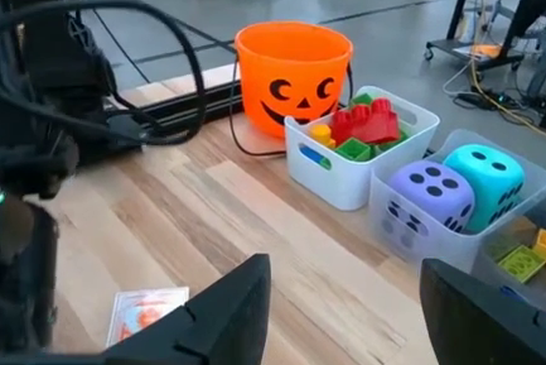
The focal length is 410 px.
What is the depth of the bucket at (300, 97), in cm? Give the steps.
True size ≈ 14.9 cm
Opposite edges: (241, 79), (343, 79)
Apparent size = 343 - 241 = 102 px
Depth = focal length · true size / apparent size = 410 · 14.9 / 102 = 59.9 cm
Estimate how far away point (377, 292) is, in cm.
43.2
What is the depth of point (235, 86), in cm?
73.4
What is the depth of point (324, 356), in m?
0.370
